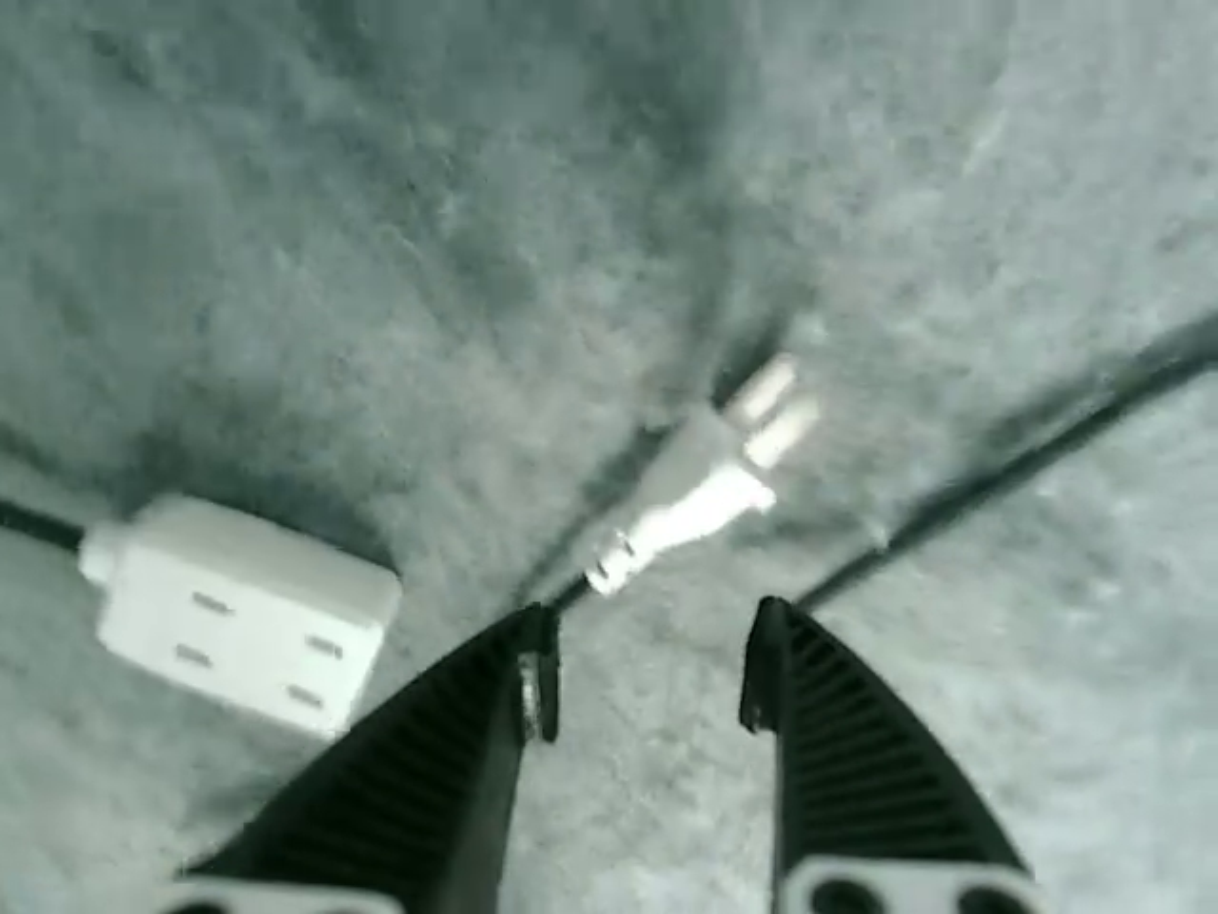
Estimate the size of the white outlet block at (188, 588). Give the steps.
True span ≈ 5.9 cm
Opposite edges: (80, 545), (374, 662)
Span in the image = sqrt((374 - 80)^2 + (662 - 545)^2) = 316 px
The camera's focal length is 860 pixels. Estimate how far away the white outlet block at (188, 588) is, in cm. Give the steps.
Distance from the camera = focal length * true span / span in the image = 860 * 5.9 / 316 = 16.1 cm
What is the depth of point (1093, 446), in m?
0.16
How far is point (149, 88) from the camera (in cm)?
13.7
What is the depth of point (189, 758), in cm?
19.1
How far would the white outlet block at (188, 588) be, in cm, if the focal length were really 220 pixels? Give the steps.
Distance from the camera = focal length * true span / span in the image = 220 * 5.9 / 316 = 4.1 cm
